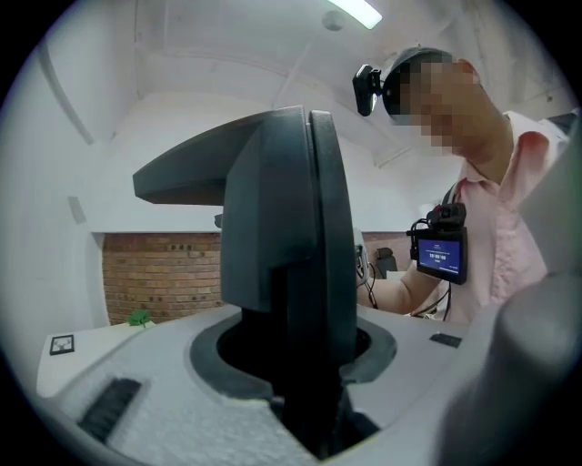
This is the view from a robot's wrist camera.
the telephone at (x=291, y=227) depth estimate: 66 mm
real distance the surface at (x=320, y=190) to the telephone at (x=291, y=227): 25 mm
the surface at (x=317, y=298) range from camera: 62 mm
